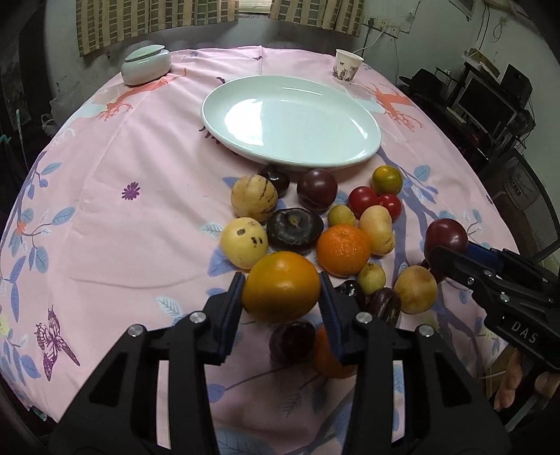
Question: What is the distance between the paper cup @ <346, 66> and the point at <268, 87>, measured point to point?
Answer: 23.7 centimetres

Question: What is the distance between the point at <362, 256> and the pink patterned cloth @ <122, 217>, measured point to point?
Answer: 23.2 centimetres

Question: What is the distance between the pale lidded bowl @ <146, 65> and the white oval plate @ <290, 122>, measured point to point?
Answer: 40.3 centimetres

